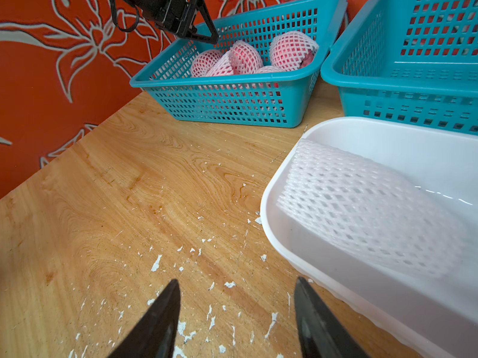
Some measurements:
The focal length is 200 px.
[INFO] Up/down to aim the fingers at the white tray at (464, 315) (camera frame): down
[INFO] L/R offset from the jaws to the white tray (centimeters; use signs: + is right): 17
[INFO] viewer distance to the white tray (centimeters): 15
